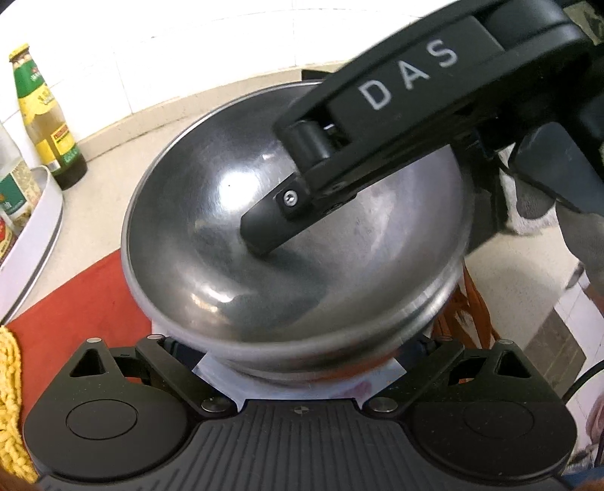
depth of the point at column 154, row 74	32.3 cm.
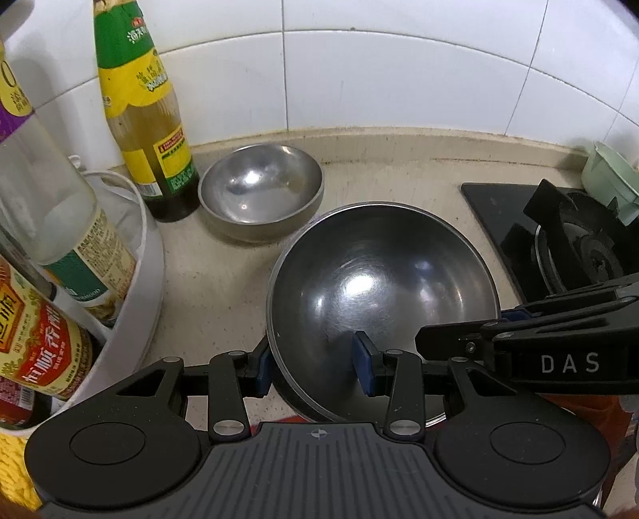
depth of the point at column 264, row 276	24.7 cm.
